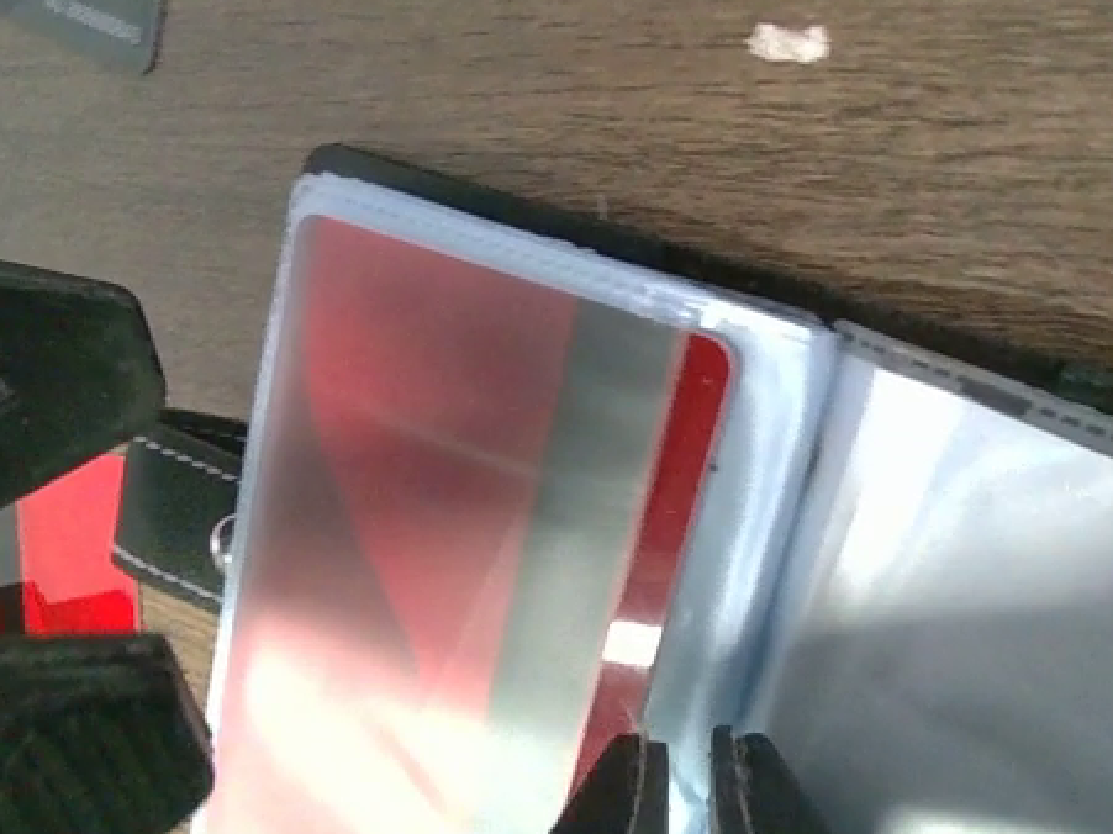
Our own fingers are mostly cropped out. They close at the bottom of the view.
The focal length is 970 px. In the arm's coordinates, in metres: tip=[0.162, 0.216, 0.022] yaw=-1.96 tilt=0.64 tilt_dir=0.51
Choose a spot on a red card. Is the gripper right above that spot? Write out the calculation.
Red card: at (48, 576)
Where the gripper would land: (687, 793)
Gap right in the image ≈ -0.141 m
Gap up in the image ≈ 0.006 m
Image right, in the arm's axes = (cos(yaw), sin(yaw)) = (cos(-1.96), sin(-1.96)) = (-0.379, -0.925)
Image up, in the arm's axes = (-sin(yaw), cos(yaw)) = (0.925, -0.379)
Move = gap right × image right + gap up × image up = -0.141 × (-0.379, -0.925) + 0.006 × (0.925, -0.379) = (0.059, 0.128) m
Target = tip + move = (0.162, 0.216) + (0.059, 0.128) = (0.221, 0.344) m
Length of the move = √(0.059² + 0.128²) = 0.141 m
Lined up (within 0.02 m)? 0.141 ≥ 0.02, so no
